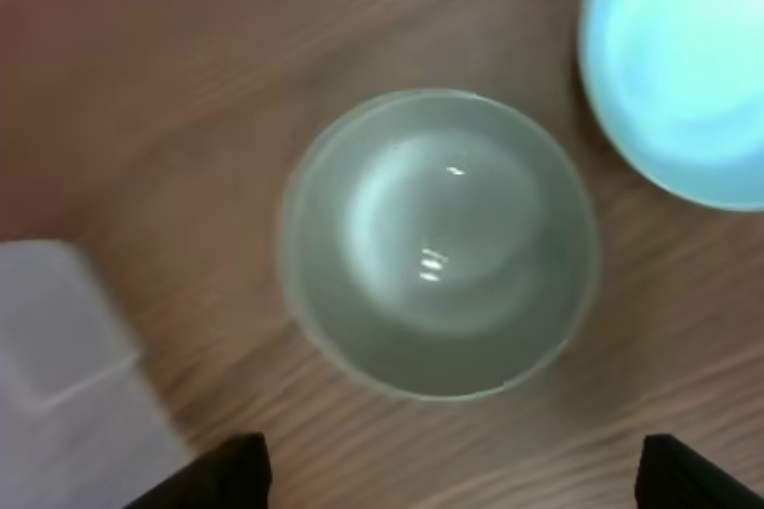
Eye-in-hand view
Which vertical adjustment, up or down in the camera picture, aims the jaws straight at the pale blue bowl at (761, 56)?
Up
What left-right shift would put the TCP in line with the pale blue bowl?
12.9 cm to the right
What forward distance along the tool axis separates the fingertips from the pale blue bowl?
17.1 cm
